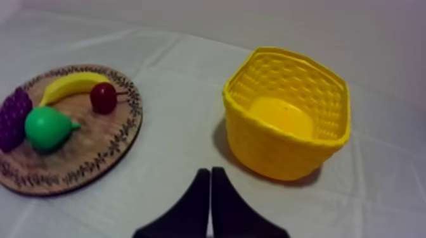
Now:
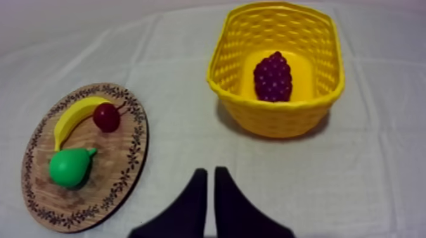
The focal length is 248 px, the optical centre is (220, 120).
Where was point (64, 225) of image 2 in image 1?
[15, 181]
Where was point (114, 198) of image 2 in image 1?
[80, 176]
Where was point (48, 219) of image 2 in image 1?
[1, 169]
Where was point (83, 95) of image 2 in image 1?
[88, 72]
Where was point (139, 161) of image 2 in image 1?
[120, 150]
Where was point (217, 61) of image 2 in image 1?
[235, 82]
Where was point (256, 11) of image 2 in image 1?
[280, 57]
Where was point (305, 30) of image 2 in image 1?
[318, 90]
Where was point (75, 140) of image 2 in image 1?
[62, 108]
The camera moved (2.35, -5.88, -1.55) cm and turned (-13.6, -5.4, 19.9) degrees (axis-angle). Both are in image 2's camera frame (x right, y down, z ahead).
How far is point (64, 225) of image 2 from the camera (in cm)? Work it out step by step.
In image 1: (15, 181)
Lens distortion: too large to triangulate
Estimated depth ~ 31.4 cm
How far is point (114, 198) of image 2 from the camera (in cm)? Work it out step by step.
In image 1: (80, 176)
Lens distortion: too large to triangulate
Estimated depth ~ 33.0 cm
